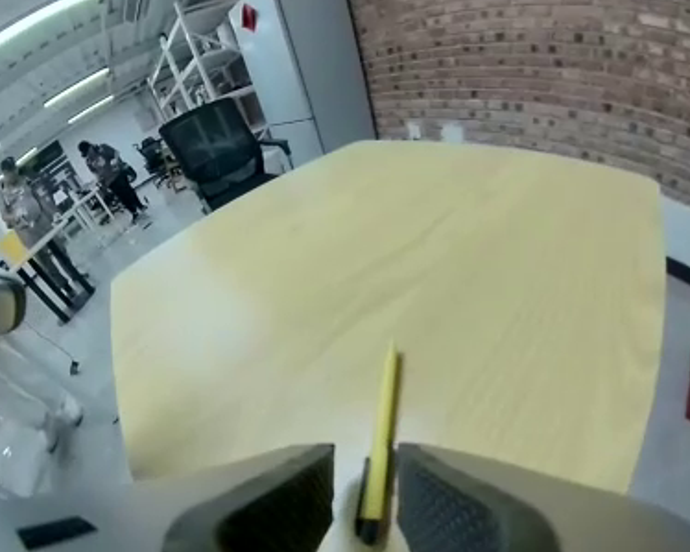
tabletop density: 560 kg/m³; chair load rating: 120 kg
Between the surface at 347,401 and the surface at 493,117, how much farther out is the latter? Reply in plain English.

Around 44.2 inches deeper.

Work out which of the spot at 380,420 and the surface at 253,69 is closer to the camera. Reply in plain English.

Should be the spot at 380,420.

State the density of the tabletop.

The tabletop's density is 560 kg/m³.

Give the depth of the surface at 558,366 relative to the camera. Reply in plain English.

About 4.7 inches.

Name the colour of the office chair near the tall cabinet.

The office chair is black.

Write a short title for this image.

Gripper at a Wooden Tabletop

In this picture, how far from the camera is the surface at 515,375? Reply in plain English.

That's 4.9 inches.

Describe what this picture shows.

A gripper is positioned at a slim yellow object on a pale wooden tabletop, with a brick wall, an office chair and people in a workspace behind it.

